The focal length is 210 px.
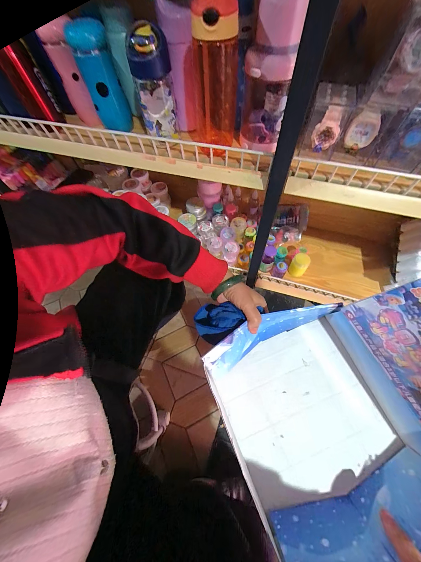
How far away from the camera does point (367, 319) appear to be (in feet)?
0.968

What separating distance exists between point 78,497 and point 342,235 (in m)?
0.997

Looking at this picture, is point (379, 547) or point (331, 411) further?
point (331, 411)

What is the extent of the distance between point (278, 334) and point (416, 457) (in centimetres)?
26.0

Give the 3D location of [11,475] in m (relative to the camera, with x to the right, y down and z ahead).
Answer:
(-0.154, 0.150, 0.161)

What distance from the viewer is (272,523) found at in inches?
11.91

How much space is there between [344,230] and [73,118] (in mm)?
947

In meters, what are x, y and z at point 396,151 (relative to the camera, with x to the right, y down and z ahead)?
(0.312, -0.218, 0.350)

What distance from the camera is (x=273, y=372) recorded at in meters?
0.395

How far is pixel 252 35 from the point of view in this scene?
1.023 ft

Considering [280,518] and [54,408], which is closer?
[54,408]

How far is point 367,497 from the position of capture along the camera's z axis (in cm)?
31.3

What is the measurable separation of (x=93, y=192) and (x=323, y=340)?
45.5 centimetres

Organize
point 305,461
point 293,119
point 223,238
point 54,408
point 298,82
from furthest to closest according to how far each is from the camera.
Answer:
point 223,238 → point 305,461 → point 293,119 → point 298,82 → point 54,408

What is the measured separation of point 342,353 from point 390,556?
9.66 inches

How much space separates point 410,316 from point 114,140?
59.7cm

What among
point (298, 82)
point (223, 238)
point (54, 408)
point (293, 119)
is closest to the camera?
point (54, 408)

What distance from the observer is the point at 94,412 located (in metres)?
0.232

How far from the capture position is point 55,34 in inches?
14.98

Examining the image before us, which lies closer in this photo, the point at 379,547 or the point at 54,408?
the point at 54,408

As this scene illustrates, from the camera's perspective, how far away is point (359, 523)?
29.1 cm

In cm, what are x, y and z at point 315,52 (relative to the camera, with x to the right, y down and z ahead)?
(11.4, -24.7, 22.5)

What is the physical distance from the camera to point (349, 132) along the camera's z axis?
1.177ft
